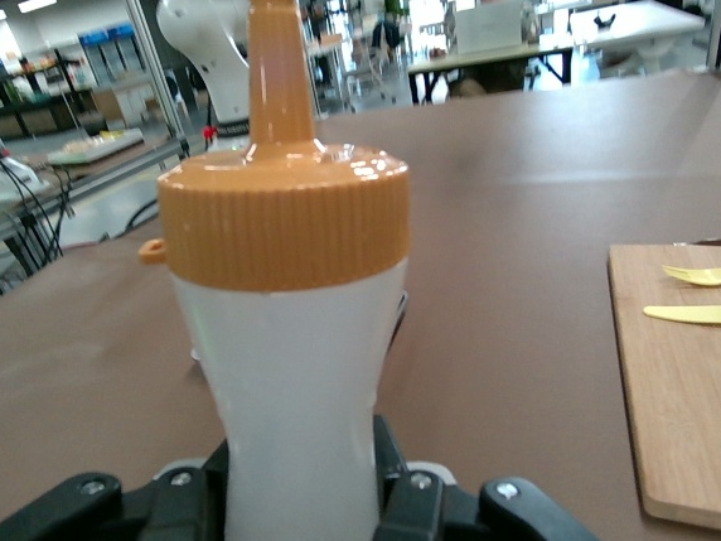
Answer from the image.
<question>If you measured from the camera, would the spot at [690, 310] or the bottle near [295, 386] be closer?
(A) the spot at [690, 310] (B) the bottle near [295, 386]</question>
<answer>B</answer>
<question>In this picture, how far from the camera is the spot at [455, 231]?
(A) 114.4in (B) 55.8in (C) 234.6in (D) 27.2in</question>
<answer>D</answer>
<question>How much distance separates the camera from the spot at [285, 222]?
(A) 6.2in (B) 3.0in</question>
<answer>B</answer>
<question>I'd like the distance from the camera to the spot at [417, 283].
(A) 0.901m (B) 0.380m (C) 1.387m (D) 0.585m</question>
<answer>D</answer>
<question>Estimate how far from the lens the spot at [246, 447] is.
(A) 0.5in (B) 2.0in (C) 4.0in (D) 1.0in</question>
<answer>C</answer>
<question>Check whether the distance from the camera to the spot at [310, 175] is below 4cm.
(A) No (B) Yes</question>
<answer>A</answer>
